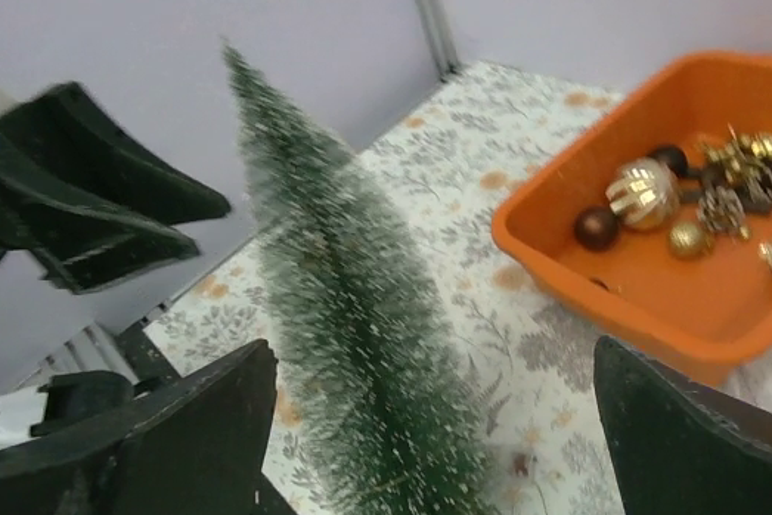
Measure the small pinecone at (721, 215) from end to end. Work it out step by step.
True span: about 5.1 cm
Edge pixels: (721, 186), (721, 232)
Span in the image = 232 - 186 = 46 px
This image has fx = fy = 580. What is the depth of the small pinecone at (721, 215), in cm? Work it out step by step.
Distance = focal length * true span / span in the image = 580 * 5.1 / 46 = 64.3 cm
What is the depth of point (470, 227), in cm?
74.3
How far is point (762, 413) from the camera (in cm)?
9.4
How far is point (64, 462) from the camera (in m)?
0.072
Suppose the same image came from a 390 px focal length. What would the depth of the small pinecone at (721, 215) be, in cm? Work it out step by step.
Distance = focal length * true span / span in the image = 390 * 5.1 / 46 = 43.2 cm
